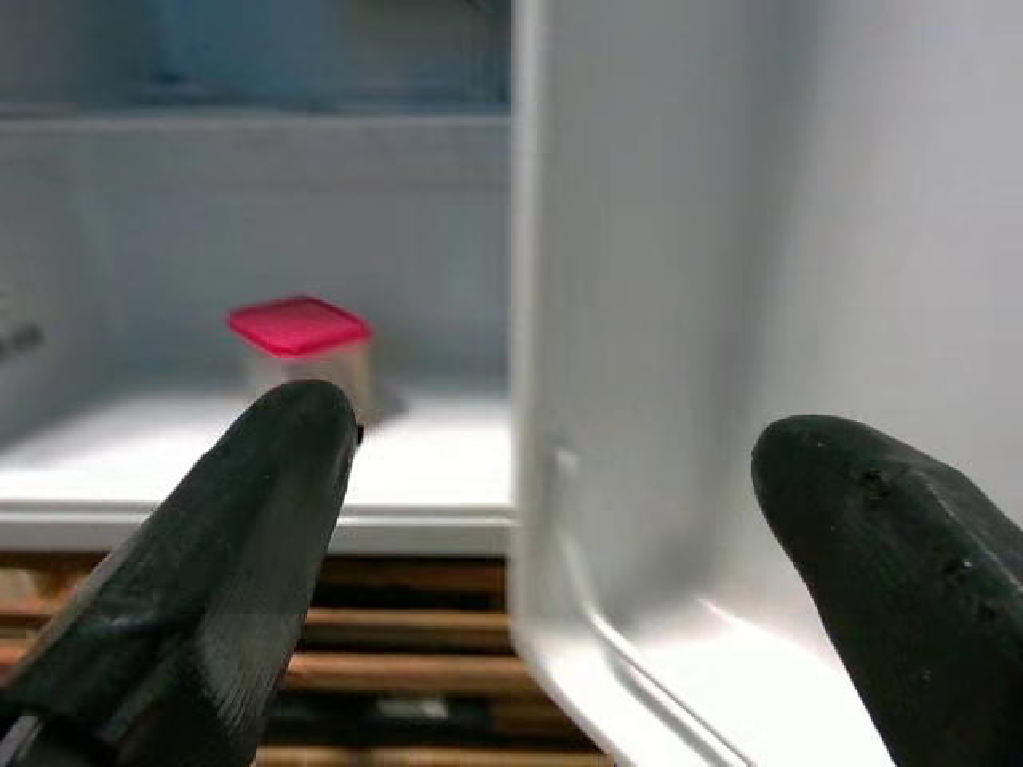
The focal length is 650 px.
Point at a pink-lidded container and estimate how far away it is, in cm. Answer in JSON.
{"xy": [299, 336], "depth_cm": 35.9}
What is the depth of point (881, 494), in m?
0.073
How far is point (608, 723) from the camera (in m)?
0.178
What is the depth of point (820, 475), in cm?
8.4
